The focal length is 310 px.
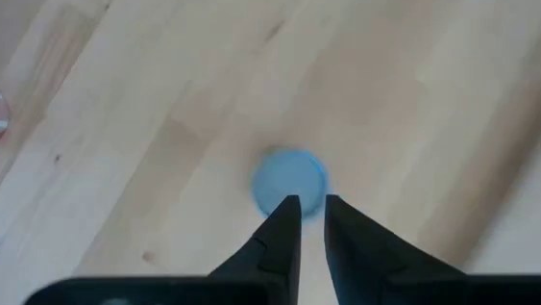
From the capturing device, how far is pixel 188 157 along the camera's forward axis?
29.5 centimetres

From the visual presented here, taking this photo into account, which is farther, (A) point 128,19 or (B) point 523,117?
(B) point 523,117

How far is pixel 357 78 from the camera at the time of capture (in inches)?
11.99

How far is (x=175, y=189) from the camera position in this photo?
11.61 inches

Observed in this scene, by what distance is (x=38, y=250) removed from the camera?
28.8cm

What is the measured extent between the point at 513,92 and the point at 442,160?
0.105 meters

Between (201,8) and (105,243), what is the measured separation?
0.776ft

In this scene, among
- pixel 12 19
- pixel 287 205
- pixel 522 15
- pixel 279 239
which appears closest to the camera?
pixel 279 239

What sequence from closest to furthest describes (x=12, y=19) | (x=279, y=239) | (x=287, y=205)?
(x=279, y=239) → (x=287, y=205) → (x=12, y=19)

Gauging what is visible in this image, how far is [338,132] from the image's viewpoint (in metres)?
0.305

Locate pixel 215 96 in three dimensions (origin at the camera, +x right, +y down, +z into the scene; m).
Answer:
(-0.051, -0.052, 0.294)

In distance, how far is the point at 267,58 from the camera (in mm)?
296

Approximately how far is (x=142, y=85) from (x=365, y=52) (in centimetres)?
21.4

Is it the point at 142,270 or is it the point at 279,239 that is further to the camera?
the point at 142,270

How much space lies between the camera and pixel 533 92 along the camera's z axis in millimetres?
320

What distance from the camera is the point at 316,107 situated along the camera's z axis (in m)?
0.302

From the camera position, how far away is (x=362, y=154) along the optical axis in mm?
308

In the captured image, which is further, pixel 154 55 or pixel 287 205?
pixel 154 55

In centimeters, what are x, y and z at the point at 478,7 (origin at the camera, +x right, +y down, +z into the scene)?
(21.1, -14.8, 31.1)

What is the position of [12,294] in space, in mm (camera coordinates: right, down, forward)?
(-238, 131, 288)

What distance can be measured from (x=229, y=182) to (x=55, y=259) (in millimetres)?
176

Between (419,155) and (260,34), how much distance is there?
19.8 centimetres

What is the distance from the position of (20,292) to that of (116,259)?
9.1 cm
